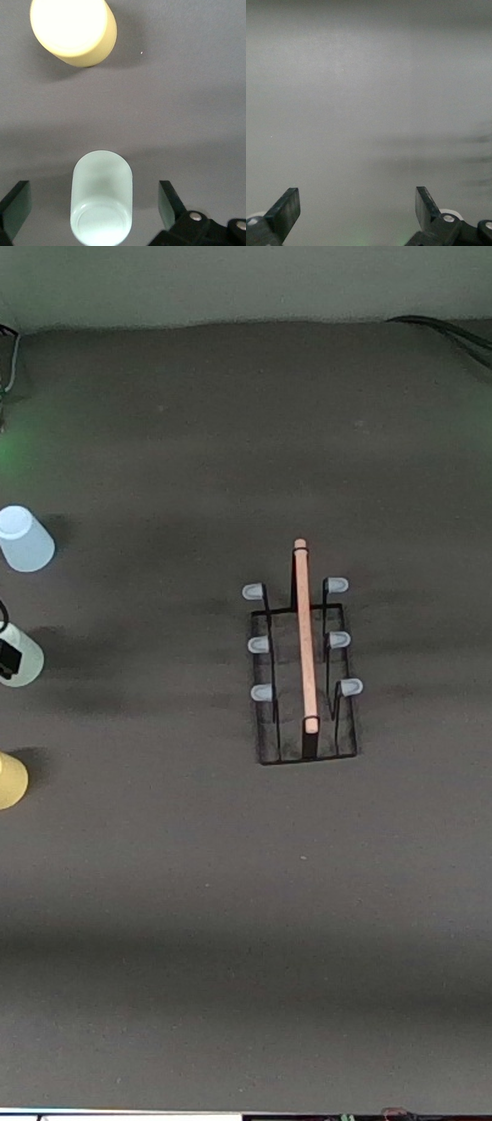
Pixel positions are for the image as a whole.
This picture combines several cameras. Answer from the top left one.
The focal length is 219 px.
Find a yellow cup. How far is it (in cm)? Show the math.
Position in the image: (74, 21)
Opposite edges: (40, 43), (104, 0)
Apparent size = sqrt((104 - 40)^2 + (43 - 0)^2) = 77 px
Physical size: about 5.7 cm
Distance = focal length * physical size / apparent size = 219 * 5.7 / 77 = 16.2 cm
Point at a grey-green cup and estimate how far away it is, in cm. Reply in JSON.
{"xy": [101, 201], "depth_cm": 17.5}
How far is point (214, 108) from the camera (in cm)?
25.4
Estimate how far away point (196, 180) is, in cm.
27.5
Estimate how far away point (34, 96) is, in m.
0.248
